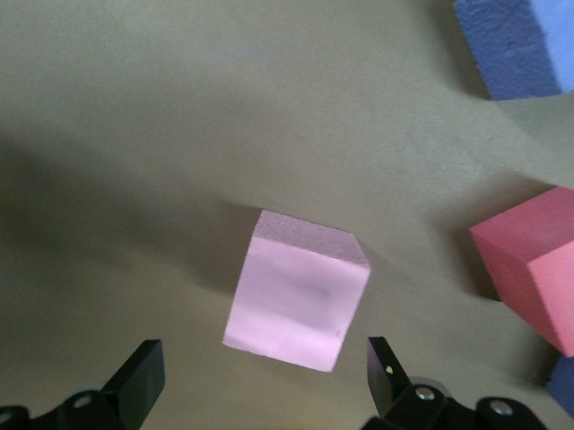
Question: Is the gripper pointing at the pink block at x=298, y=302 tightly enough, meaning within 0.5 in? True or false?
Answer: False

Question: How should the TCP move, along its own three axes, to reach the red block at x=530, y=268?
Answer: Right by 13 cm / up by 3 cm / forward by 1 cm

